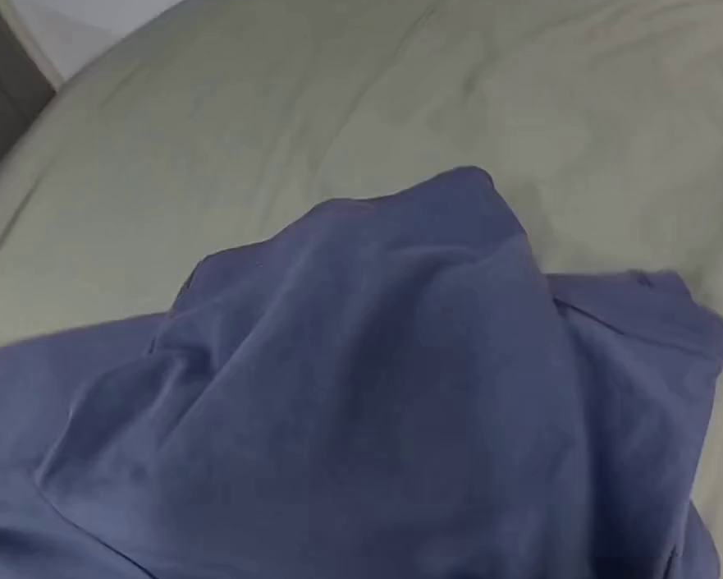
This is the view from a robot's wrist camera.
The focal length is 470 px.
| the surface at (666, 126) depth from viewpoint | 8.0 inches |
| depth at the surface at (401, 358) | 7.8 inches |
| the surface at (533, 225) range from camera | 7.5 inches |
| estimated depth of the surface at (285, 314) | 8.8 inches |
